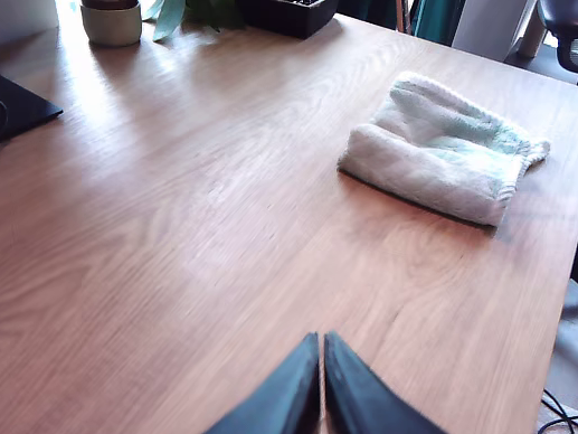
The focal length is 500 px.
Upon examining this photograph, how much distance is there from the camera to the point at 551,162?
485 millimetres

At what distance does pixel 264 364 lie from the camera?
11.14 inches

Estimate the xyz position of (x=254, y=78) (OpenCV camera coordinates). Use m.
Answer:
(-0.038, -0.150, 0.561)

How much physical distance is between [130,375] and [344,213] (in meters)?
0.200

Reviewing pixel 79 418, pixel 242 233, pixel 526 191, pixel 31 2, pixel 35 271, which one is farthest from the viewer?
pixel 31 2

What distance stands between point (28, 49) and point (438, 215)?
462mm

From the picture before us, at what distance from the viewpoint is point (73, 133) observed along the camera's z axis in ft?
1.459

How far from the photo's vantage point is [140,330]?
294mm

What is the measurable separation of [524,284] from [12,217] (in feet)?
1.182

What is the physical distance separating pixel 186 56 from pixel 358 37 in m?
0.239

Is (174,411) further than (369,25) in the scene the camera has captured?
No

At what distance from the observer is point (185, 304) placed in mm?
312

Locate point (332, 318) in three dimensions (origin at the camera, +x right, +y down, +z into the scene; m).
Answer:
(0.027, 0.063, 0.313)

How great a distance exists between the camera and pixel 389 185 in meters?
0.416

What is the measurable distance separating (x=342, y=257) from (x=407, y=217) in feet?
0.249

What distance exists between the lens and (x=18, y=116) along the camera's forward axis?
0.443 m

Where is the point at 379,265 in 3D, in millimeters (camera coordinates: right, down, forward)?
(64, 34, 355)

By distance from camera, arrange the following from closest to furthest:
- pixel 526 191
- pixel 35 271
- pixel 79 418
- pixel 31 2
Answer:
1. pixel 79 418
2. pixel 35 271
3. pixel 526 191
4. pixel 31 2

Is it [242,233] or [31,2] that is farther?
[31,2]

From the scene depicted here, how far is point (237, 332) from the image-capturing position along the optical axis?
0.298 metres

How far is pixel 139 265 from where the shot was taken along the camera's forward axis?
0.333 metres

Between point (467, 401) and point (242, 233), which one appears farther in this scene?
point (242, 233)

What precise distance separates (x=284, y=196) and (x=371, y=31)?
40.1cm
